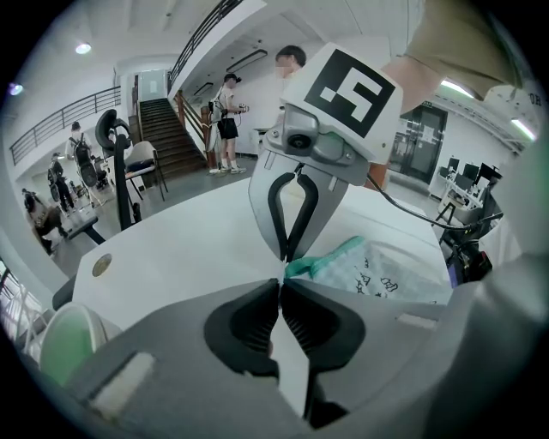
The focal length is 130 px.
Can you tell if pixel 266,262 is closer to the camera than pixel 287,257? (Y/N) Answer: N.
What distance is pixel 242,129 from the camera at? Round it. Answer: 317 cm.
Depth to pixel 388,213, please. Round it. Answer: 29 cm.
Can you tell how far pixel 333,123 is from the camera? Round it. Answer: 8 cm.
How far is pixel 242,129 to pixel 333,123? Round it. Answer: 401 cm.
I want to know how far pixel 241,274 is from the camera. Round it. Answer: 16 cm.
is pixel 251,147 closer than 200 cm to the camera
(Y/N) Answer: N.
